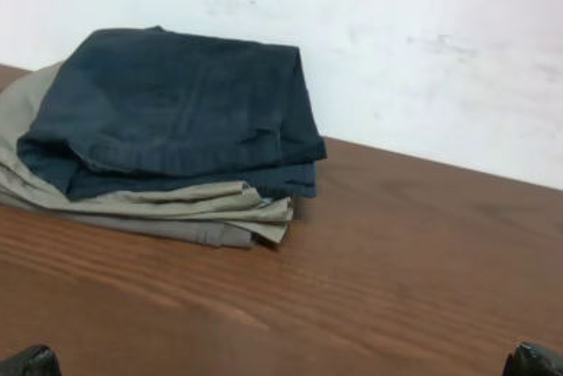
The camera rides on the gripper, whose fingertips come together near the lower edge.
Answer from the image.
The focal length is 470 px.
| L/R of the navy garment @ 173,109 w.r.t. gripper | left |
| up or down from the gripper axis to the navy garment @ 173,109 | down |
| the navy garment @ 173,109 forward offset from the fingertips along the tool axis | 0.356 metres |
